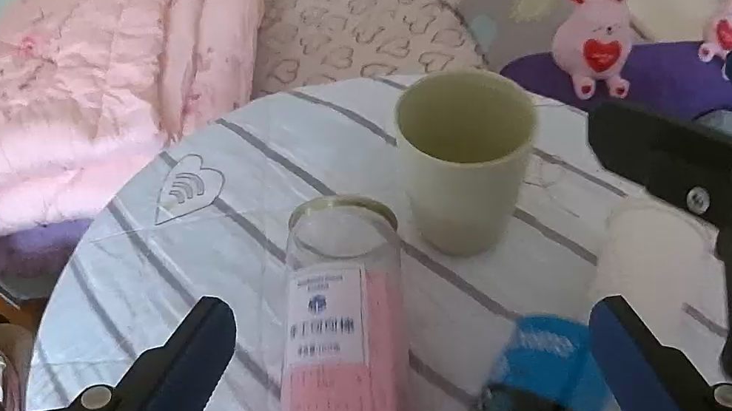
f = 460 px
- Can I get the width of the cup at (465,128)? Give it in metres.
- 0.069 metres.
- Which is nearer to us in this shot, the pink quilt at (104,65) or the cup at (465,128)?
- The cup.
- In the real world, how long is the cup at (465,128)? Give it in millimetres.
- 114 millimetres.
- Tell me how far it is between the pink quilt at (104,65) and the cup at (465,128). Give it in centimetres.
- 84.7 centimetres.
